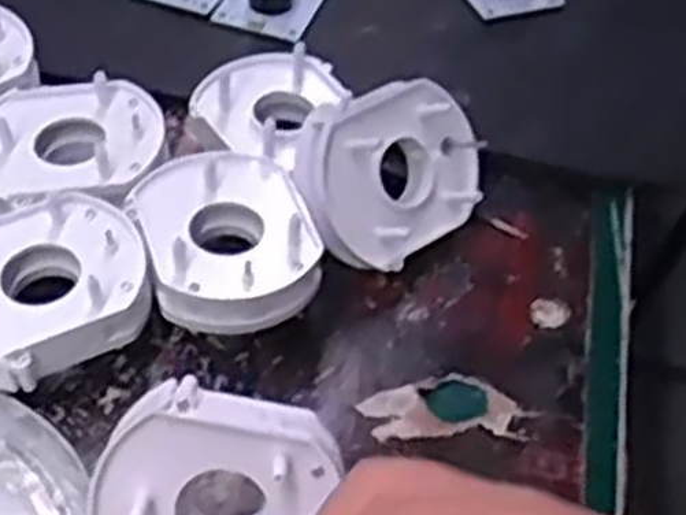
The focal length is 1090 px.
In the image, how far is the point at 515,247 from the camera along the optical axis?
423 millimetres

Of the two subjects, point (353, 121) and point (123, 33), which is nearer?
point (353, 121)

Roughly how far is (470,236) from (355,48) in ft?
0.407

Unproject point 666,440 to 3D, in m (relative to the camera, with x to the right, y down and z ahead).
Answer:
(0.356, 0.202, 1.198)

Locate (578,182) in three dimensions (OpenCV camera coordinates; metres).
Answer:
(0.098, -0.031, 0.456)

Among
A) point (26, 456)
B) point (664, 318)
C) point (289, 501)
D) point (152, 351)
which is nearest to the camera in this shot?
point (289, 501)

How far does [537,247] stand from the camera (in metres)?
0.426

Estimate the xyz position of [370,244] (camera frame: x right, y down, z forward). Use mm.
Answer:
(10, -5, 395)

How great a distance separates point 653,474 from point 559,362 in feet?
2.898

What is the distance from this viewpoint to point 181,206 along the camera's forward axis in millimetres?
379

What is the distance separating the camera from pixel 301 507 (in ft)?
0.996

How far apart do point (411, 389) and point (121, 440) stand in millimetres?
114

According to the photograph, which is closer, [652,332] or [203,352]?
[203,352]

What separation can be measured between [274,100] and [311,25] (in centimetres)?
7.4

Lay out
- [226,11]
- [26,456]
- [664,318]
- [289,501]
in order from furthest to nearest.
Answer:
[664,318], [226,11], [26,456], [289,501]

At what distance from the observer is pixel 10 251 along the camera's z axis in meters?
0.363

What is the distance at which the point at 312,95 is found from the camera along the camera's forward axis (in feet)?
1.447

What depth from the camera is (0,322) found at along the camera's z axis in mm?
342

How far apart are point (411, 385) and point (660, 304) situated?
81.8 centimetres

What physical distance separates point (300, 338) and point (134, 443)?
0.110 m

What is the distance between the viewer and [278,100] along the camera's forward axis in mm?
431

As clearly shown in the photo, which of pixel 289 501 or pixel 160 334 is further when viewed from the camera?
pixel 160 334

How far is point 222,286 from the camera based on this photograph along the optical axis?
1.174 ft
